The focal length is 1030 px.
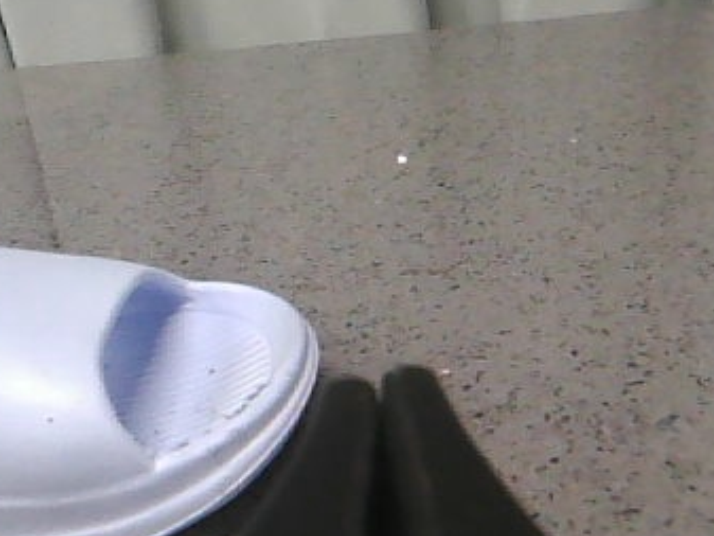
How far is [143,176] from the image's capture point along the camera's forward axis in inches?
17.97

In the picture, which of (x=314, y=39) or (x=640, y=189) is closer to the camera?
(x=640, y=189)

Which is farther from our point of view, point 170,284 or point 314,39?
point 314,39

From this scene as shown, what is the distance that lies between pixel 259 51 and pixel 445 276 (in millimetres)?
319

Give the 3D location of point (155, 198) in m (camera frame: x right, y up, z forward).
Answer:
(-0.084, 0.029, 0.432)

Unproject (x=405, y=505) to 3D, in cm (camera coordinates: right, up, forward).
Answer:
(0.4, -1.9, 8.8)

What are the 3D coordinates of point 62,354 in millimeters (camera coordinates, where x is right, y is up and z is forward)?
(-68, -20, 246)

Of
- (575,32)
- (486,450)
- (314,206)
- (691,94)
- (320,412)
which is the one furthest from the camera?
(575,32)

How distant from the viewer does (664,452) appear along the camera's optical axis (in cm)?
25.3

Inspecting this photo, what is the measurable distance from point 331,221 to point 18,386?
17.2 centimetres

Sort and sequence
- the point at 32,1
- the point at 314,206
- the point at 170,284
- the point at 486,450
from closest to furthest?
the point at 486,450, the point at 170,284, the point at 314,206, the point at 32,1

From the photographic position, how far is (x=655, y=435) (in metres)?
0.259

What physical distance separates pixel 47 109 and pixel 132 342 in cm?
32.5

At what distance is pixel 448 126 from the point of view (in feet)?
1.526

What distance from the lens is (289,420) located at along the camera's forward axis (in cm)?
24.4

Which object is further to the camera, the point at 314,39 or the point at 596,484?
the point at 314,39

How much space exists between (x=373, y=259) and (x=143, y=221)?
0.107 metres

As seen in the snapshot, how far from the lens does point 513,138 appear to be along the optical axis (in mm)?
442

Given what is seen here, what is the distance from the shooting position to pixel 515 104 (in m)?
0.479

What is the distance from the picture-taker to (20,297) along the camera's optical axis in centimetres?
26.6

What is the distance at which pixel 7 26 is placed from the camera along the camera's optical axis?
63.9 cm

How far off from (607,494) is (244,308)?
109mm

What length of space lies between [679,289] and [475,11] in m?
0.348
